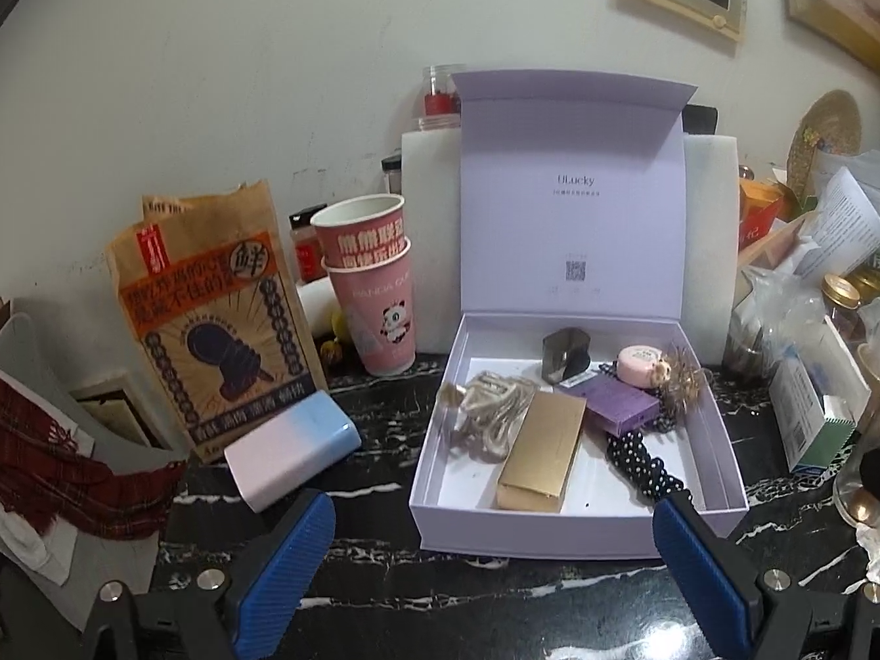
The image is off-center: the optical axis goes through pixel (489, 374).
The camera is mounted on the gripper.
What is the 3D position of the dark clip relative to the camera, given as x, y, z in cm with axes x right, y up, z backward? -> [7.1, 2.5, -37.0]
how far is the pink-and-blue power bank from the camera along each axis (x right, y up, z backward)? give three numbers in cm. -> [-16.9, -5.3, -31.3]
